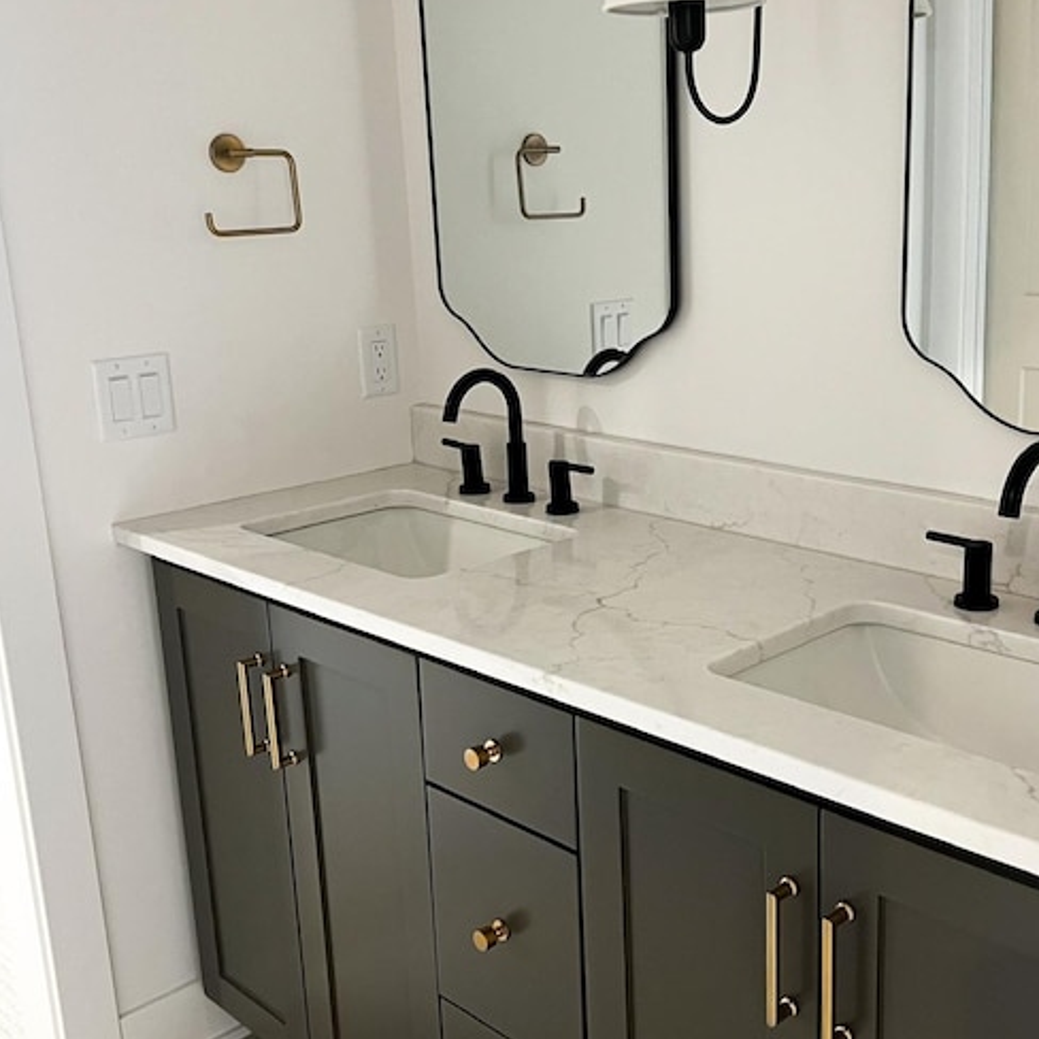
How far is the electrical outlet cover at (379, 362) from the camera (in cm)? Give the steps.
Edges: (376, 327), (380, 397)
Physical size ≈ 12.4 cm
Size in pixels = √((380 - 376)² + (397 - 327)²) = 70 px
Focal length ≈ 1390 px
Distance from the camera = focal length · physical size / size in pixels = 1390 · 12.4 / 70 = 246.2 cm
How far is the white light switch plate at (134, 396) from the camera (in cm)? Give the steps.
Edges: (130, 356), (139, 439)
Physical size ≈ 12.8 cm
Size in pixels = √((139 - 130)² + (439 - 356)²) = 83 px
Distance from the camera = focal length · physical size / size in pixels = 1390 · 12.8 / 83 = 214.4 cm
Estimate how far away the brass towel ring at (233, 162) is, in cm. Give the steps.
Edges: (228, 133), (228, 240)
Physical size ≈ 16.6 cm
Size in pixels = 240 - 133 = 107 px
Distance from the camera = focal length · physical size / size in pixels = 1390 · 16.6 / 107 = 215.6 cm
